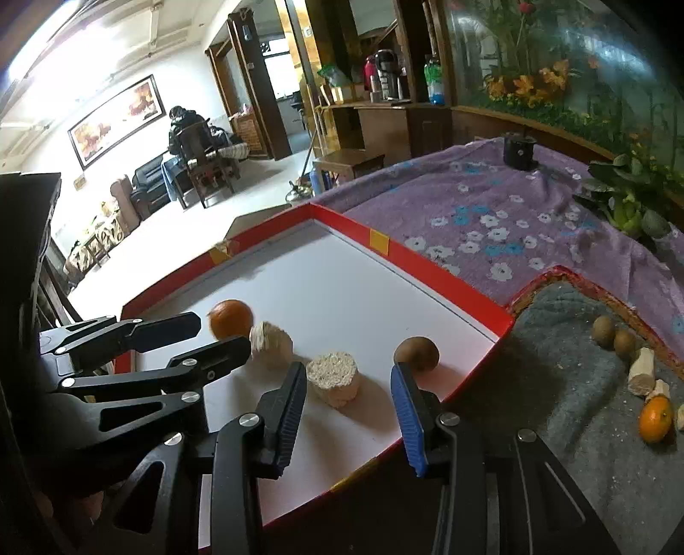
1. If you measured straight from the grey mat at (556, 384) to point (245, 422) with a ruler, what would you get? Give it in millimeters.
182mm
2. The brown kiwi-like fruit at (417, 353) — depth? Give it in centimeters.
14.0cm
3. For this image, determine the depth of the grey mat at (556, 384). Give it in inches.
5.0in
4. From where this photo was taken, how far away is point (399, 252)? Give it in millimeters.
211mm
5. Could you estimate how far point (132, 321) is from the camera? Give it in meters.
0.128m
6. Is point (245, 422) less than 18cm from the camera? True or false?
true
